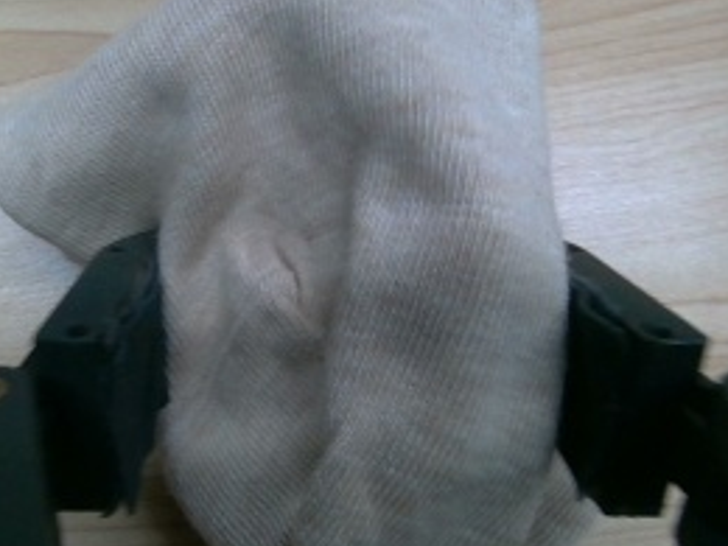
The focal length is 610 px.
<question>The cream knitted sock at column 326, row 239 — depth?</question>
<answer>Looks like 8.0 centimetres.</answer>
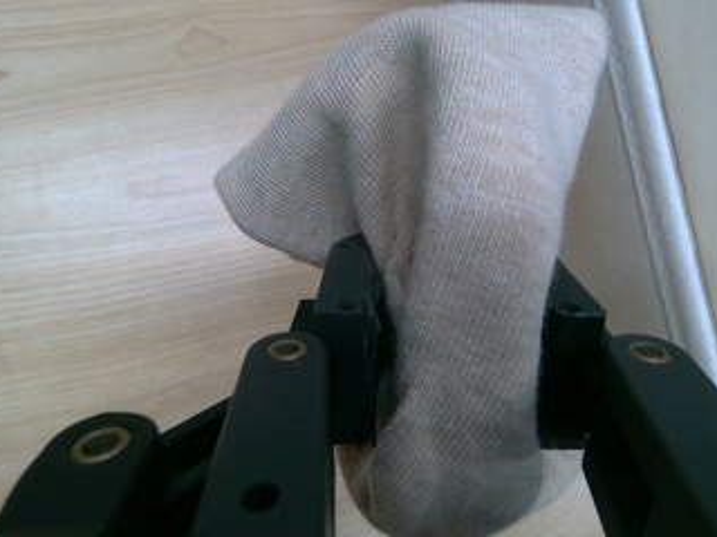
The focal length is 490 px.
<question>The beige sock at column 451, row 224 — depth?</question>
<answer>Looks like 7.8 centimetres.</answer>
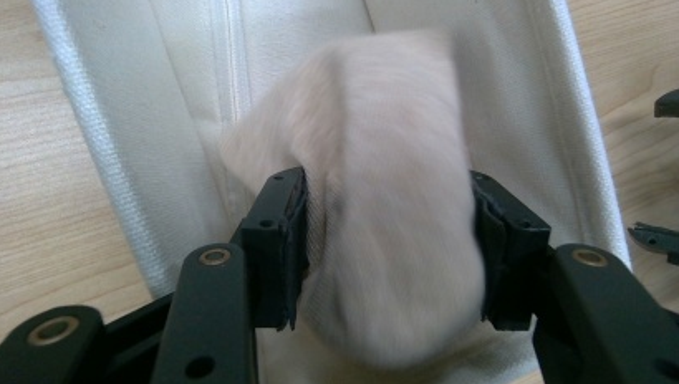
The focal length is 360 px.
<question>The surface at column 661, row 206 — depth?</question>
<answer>Looks like 24.6 centimetres.</answer>
